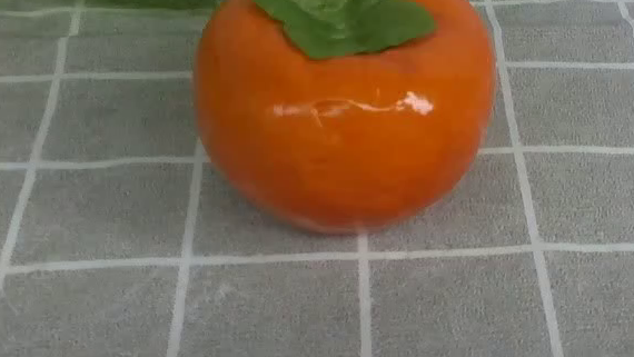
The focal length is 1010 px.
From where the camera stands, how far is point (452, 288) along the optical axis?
0.266 metres

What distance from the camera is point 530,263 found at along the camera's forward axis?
0.271m

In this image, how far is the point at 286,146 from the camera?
246mm

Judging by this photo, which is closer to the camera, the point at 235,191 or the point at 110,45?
the point at 235,191

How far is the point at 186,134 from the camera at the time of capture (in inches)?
12.31

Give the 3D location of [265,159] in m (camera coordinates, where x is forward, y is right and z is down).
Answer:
(0.251, -0.013, -0.005)

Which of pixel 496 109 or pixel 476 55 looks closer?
pixel 476 55

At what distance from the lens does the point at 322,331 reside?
0.259m

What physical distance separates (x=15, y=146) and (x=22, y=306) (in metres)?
0.062

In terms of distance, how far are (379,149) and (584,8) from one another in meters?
0.143

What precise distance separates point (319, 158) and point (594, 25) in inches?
5.75

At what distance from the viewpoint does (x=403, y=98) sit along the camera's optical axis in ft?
0.797

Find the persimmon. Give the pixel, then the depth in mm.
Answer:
(342, 102), 242 mm

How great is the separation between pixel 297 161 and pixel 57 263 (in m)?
0.077

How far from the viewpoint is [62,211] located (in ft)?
0.959

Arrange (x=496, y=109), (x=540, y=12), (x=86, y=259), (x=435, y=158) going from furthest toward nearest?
(x=540, y=12) > (x=496, y=109) > (x=86, y=259) > (x=435, y=158)

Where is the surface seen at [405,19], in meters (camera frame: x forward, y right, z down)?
(0.257, 0.023, -0.041)

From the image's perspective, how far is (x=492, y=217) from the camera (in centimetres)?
28.3
